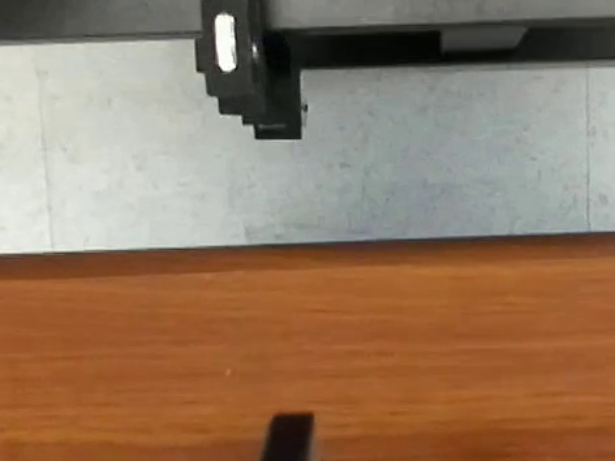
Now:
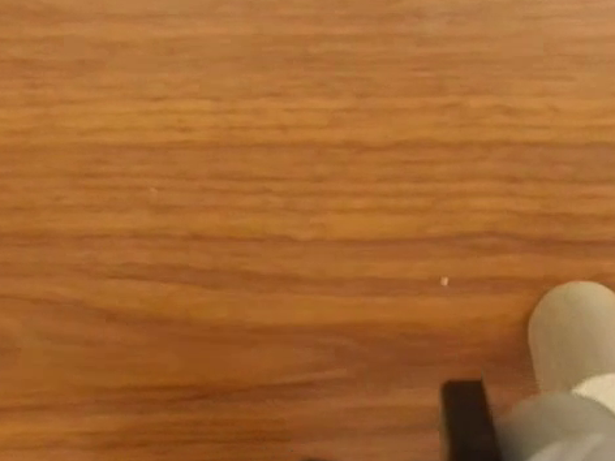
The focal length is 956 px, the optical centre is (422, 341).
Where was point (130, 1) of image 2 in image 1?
[541, 322]
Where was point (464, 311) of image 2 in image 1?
out of view
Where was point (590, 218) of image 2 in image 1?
out of view
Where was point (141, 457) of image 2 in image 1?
out of view
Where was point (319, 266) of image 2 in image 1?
out of view
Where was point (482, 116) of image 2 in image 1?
out of view
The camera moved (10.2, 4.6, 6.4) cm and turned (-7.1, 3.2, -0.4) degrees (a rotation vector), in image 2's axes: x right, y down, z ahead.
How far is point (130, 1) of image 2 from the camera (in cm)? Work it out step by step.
Match in image 1: (541, 322)
Lens distortion: small
With the camera's turn undone = (541, 322) rotated by (7.1, -3.2, 0.4) degrees = (489, 204)
Parallax in x = 489 - 130 = 359 px
Pixels from centre = 489 - 422 = 67 px
Depth = (focal length * move right - pixels from centre * move ahead) / parallax = (956 * 10.2 - 67 * 6.4) / 359 = (9751.2 - 428.8) / 359 = 9322.4 / 359 = 26.0 cm
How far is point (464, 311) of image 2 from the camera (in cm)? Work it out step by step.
Match in image 1: out of view, so can't triangulate
Depth ≈ 29.1 cm
